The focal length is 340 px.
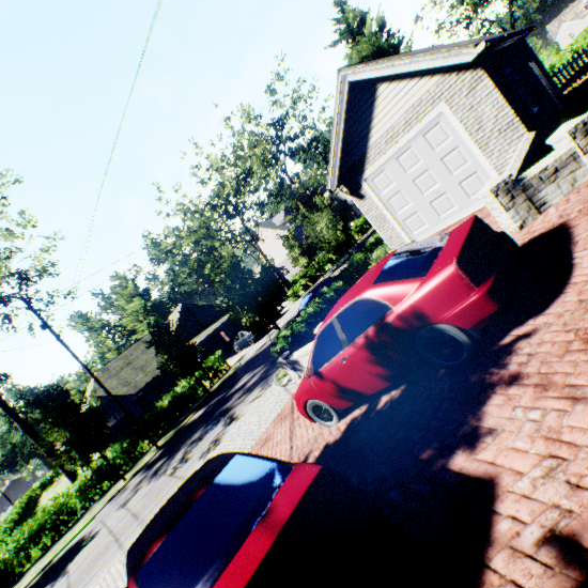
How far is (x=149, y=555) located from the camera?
2841 millimetres

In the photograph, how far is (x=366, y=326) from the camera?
16.5ft

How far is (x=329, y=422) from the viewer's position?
21.6 feet

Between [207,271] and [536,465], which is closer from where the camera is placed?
[536,465]

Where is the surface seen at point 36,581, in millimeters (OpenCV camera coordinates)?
(-11609, 12957, 14762)

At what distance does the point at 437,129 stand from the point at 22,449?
301 ft

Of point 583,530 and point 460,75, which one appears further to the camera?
point 460,75

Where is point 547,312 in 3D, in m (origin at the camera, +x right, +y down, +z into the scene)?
(2.81, 0.21, 3.89)

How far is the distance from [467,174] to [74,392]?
77.3m

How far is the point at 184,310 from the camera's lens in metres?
38.7

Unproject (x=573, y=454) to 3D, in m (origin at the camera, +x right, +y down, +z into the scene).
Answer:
(2.00, 1.15, 2.50)

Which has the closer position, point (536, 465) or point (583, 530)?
point (583, 530)

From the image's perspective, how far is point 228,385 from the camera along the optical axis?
22.7 m

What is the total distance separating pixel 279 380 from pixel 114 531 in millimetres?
8682

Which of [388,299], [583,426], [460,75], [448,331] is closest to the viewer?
[583,426]

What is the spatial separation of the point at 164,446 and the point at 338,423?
1782 centimetres

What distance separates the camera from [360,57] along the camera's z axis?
23546 mm

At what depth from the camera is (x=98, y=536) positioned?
13993 millimetres

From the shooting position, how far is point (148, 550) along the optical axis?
2915 mm

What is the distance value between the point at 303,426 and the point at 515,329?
555 centimetres

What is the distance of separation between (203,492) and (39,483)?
79.7 metres

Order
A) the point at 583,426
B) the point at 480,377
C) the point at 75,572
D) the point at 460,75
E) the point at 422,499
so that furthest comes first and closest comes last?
the point at 75,572, the point at 460,75, the point at 480,377, the point at 422,499, the point at 583,426

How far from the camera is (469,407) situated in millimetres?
3716
